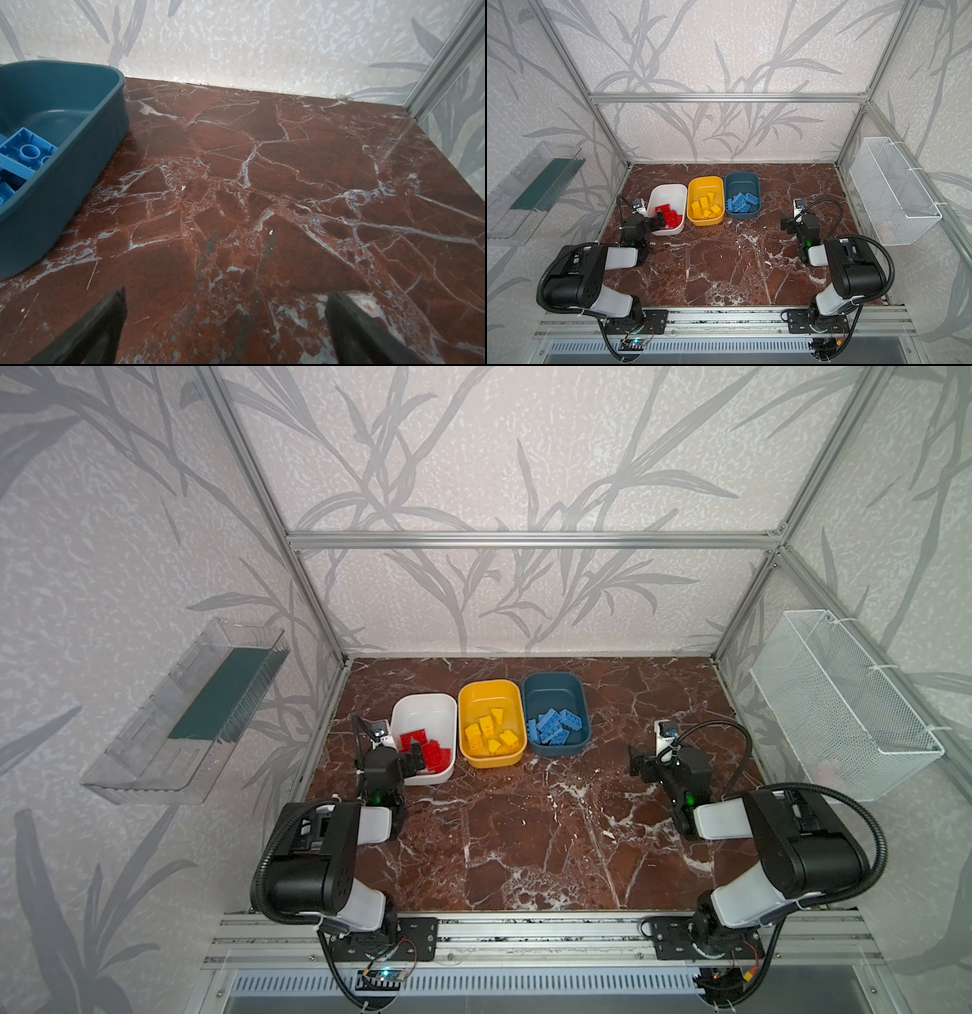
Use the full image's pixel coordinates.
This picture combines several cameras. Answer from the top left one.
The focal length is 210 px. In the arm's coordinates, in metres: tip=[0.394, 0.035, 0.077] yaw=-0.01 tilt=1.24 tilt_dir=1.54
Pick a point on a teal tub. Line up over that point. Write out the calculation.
Teal tub: pixel (81, 150)
Where the gripper would land: (216, 333)
Offset right in the image: about -0.120 m
Offset up in the image: about 0.116 m
Image right, in the arm's axes = (cos(yaw), sin(yaw)) = (cos(-0.01), sin(-0.01)) = (1.000, -0.010)
Image up, in the arm's axes = (-sin(yaw), cos(yaw)) = (0.010, 1.000)
Move = offset right * image right + offset up * image up = -0.120 * (1.000, -0.010) + 0.116 * (0.010, 1.000) = (-0.119, 0.117) m
New position = tip + move = (0.394, 0.035) + (-0.119, 0.117) = (0.275, 0.152) m
Length of the move = sqrt((-0.119)^2 + 0.117^2) = 0.167 m
Already lined up (within 0.02 m)? 0.167 >= 0.02, so no
